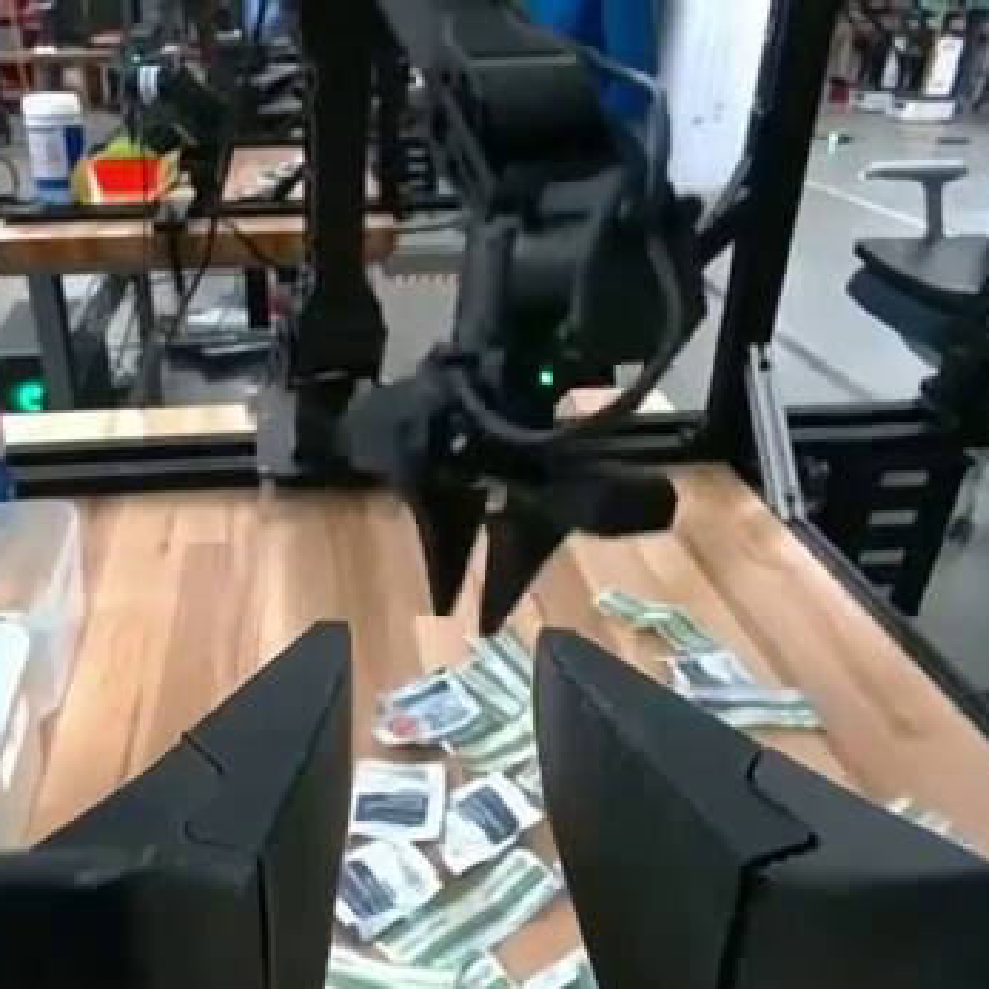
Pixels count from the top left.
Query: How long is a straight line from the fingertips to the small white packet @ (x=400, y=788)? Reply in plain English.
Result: Straight-line range from the fingertips to the small white packet @ (x=400, y=788): 407 millimeters.
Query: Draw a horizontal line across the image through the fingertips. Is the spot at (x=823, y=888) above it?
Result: No.
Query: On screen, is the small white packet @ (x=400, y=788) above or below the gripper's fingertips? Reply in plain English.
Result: In the picture, the small white packet @ (x=400, y=788) is below the gripper's fingertips.
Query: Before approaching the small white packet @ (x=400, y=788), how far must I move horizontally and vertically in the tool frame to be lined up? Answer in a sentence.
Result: To center the small white packet @ (x=400, y=788) on the tool axis, the gripper moves 2 millimeters right and 249 millimeters down.
